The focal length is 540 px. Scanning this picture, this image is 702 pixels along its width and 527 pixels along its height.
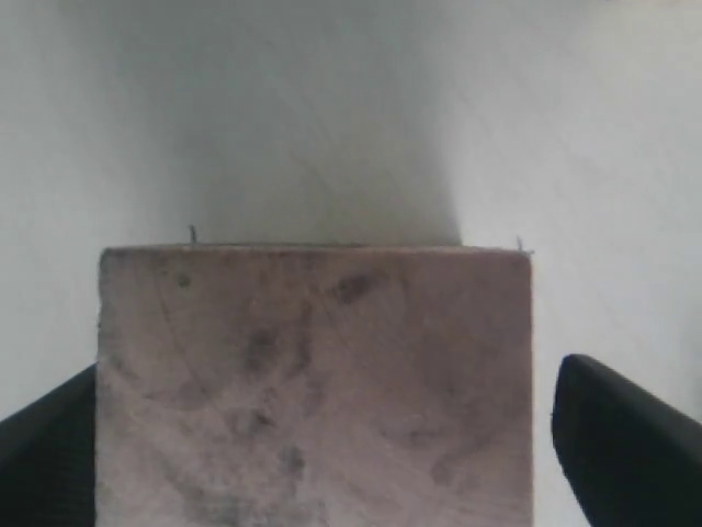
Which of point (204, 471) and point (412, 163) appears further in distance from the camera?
point (412, 163)

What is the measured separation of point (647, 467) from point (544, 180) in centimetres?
9.8

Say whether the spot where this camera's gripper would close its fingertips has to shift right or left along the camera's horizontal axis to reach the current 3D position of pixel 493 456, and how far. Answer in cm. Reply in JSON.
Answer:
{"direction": "right", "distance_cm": 2.4}

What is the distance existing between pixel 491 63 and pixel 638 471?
122 millimetres

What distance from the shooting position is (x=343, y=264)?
0.089 m

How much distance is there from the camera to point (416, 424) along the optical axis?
0.088 metres

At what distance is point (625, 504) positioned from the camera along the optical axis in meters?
0.093

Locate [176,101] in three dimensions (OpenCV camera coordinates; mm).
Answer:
(-56, -45, 176)

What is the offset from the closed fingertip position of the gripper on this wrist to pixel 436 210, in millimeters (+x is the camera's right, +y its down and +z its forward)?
(28, -42, 50)

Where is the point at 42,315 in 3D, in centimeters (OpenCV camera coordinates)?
(-10.1, 2.4, 18.0)

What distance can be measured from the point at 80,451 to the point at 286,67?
124mm

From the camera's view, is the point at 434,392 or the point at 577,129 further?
the point at 577,129

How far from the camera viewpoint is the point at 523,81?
6.62 inches

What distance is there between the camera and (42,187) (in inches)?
7.07

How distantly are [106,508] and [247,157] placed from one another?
4.36 inches

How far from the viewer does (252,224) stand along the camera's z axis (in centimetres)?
17.4

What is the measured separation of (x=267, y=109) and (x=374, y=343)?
0.108 metres

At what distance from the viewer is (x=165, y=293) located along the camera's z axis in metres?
0.089

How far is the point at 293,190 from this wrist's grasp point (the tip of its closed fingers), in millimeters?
74

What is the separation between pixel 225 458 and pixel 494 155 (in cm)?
12.0

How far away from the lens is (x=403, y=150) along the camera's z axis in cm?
17.1

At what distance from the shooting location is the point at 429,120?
0.558 ft

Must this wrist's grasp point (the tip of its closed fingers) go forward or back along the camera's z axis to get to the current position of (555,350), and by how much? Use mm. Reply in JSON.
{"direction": "forward", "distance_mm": 48}

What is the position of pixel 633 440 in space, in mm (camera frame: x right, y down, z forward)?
(47, 33, 91)

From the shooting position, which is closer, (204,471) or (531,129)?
(204,471)
